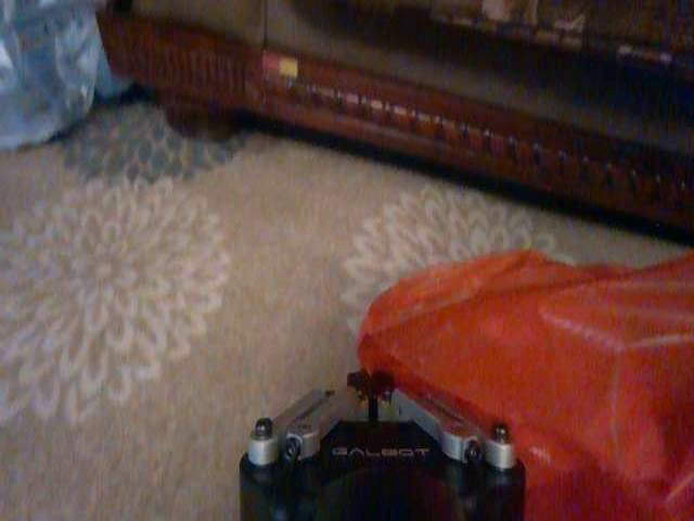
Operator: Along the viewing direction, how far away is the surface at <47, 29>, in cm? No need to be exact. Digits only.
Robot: 56
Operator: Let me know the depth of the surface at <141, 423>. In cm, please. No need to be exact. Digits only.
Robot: 38
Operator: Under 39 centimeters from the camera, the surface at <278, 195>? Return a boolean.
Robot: False
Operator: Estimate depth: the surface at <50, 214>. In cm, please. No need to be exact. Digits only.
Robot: 52
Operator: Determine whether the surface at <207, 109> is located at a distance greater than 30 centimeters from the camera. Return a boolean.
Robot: True
